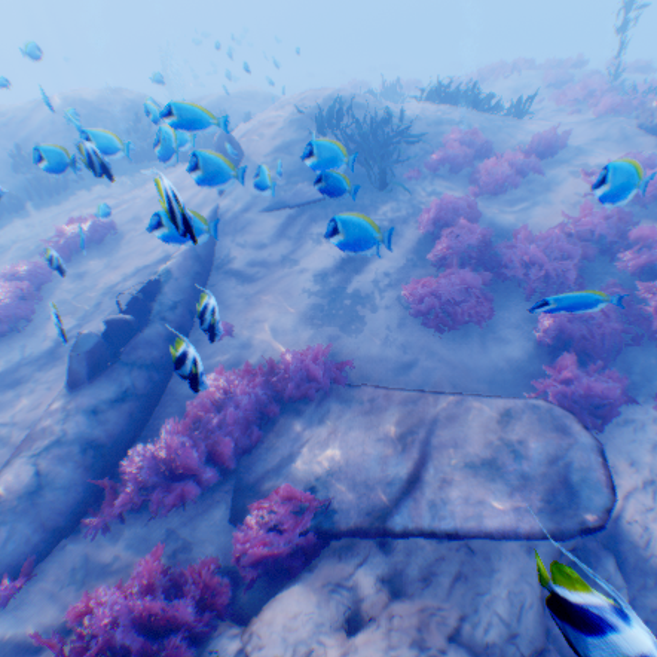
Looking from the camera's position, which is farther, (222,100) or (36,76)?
(36,76)

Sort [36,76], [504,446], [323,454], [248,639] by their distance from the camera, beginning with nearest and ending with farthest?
[248,639], [504,446], [323,454], [36,76]

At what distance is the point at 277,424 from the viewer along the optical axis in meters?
6.96

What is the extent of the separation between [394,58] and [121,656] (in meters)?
76.0

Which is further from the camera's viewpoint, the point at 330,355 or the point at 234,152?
the point at 234,152

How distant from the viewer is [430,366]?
8.03m

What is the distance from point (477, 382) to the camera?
7.88 meters

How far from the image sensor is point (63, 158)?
5206mm

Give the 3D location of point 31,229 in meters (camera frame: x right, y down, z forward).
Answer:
(-8.11, -2.76, 13.23)

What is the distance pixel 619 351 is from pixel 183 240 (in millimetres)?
7296

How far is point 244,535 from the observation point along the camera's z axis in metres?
5.45

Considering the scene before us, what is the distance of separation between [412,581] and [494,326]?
471 cm

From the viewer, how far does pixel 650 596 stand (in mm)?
6014

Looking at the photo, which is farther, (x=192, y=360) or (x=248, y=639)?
(x=248, y=639)

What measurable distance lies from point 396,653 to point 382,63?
6857 centimetres

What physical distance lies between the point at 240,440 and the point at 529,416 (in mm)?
3735

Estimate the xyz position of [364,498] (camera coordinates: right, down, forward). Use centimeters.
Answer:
(43, 192, 555)

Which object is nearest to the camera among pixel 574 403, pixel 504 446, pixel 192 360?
pixel 192 360

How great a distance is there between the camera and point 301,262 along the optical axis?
31.0 ft

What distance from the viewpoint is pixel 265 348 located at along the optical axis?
8.16 metres

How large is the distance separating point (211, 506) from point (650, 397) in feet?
22.1

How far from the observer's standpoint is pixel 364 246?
197 inches

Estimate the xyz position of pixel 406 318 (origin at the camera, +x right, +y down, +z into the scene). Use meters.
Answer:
(1.43, -0.20, 8.54)
